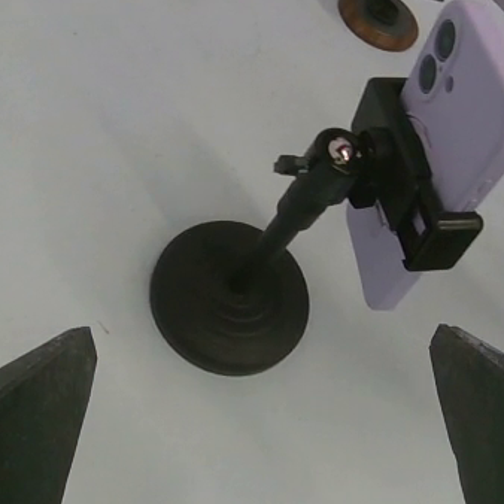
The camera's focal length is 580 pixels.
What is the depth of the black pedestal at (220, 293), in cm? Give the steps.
Actual size ≈ 11.1 cm
Edges: (165, 251), (293, 348)
Apparent size = √((293 − 165)² + (348 − 251)²) = 161 px
Depth = focal length × actual size ÷ apparent size = 580 × 11.1 ÷ 161 = 40.0 cm
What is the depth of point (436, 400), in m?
0.434
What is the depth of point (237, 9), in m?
0.555
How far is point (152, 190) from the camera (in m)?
0.435
